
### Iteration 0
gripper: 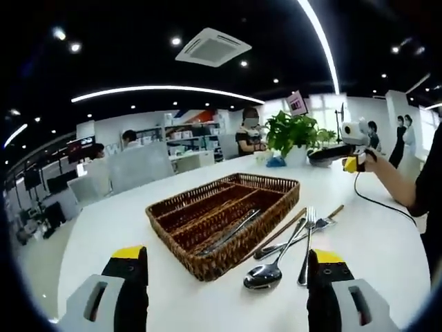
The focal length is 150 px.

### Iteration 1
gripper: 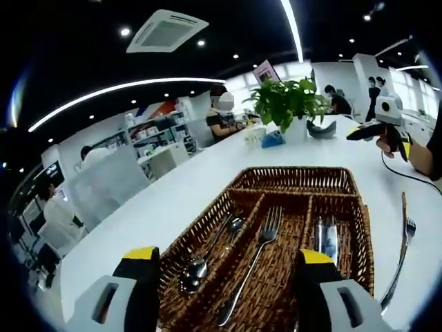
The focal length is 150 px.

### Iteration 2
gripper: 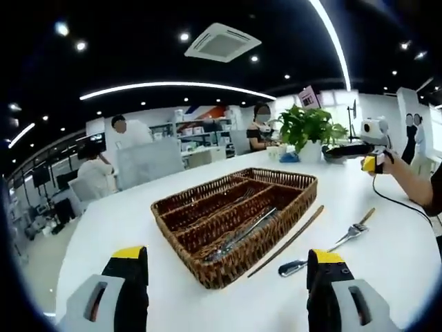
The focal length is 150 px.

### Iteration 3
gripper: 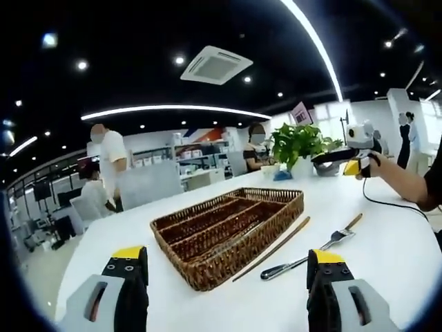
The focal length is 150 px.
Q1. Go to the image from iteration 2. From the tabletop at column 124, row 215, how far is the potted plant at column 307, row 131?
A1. Looks like 2.7 feet.

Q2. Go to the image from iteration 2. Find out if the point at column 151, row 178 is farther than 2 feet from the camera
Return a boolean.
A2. true

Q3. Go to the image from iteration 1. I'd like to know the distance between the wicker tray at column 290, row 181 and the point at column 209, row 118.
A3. It comes to 4.1 feet.

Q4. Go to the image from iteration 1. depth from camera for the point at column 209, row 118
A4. Depth: 4.5 feet.

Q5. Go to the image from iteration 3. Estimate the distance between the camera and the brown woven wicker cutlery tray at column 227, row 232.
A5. Looks like 1.0 feet.

